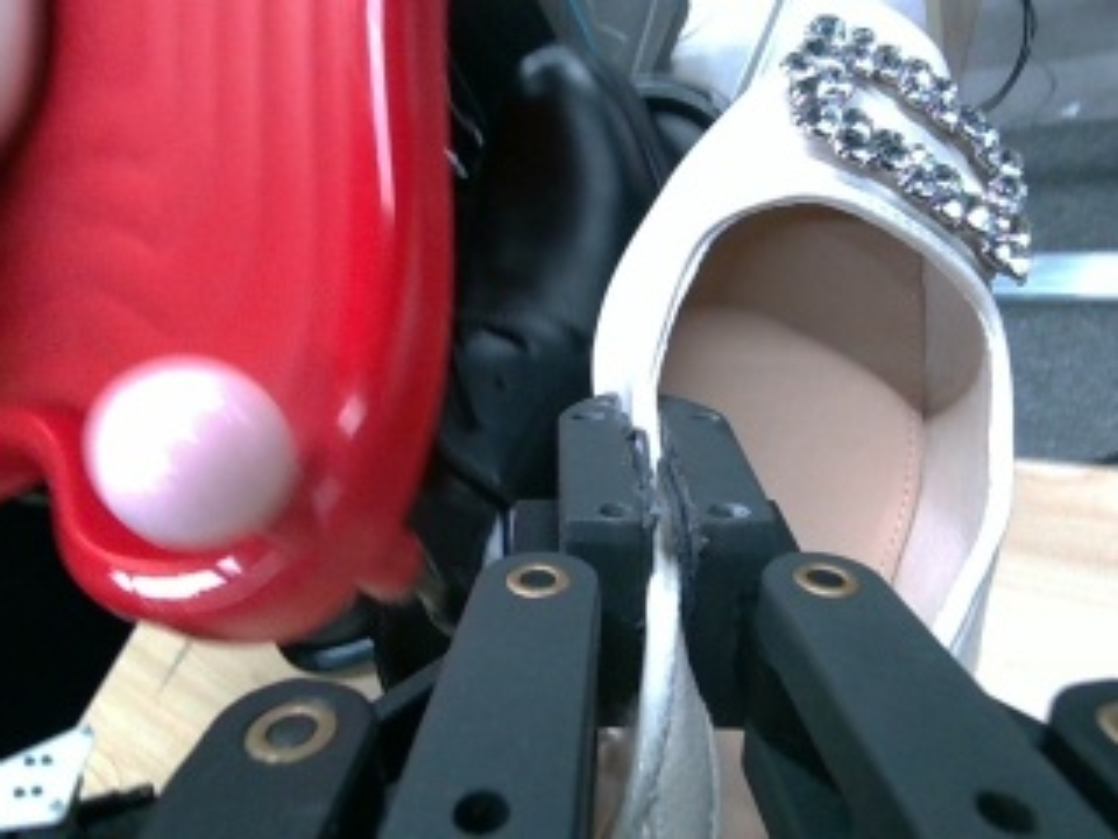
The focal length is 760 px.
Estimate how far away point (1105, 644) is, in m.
0.34
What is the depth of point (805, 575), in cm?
7.5
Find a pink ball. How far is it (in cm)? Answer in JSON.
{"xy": [186, 438], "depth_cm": 12.1}
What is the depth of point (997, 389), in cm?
14.2
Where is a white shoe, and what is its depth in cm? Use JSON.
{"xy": [801, 312], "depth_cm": 17.1}
